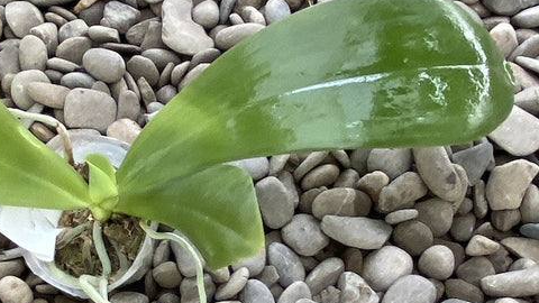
how far the broad rounded leaf at pixel [334, 89] from the orchid plant at pixel [182, 141]
(Unit: centimetres)
=> 7.6
What's the range from the camera to the point at [374, 66] in centimetres?
=> 53.6
The broad rounded leaf at pixel [334, 89] vs the point at [131, 18]: is the first one farther from the camera? True or false?
=> false
So how far away from us is the point at [268, 61] in this picture in centimetres?
=> 55.3
